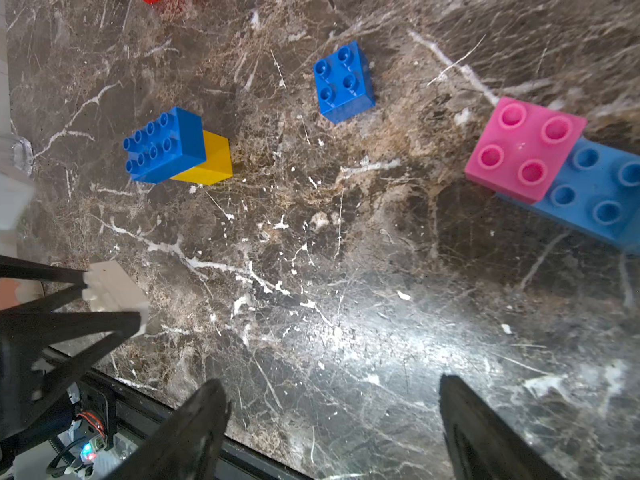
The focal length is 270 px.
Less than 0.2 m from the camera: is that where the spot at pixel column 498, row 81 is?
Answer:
Yes
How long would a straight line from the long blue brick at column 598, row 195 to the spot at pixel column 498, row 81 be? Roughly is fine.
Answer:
0.07 m
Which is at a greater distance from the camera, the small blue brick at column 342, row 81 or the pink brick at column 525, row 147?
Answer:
The small blue brick
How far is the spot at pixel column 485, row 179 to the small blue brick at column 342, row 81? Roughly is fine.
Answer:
0.10 m
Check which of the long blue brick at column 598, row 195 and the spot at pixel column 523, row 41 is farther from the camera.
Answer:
The spot at pixel column 523, row 41
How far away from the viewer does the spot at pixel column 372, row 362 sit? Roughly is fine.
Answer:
0.18 m
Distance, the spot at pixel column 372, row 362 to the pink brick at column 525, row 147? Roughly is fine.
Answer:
0.15 m
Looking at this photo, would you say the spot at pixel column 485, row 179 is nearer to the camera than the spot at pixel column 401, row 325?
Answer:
Yes
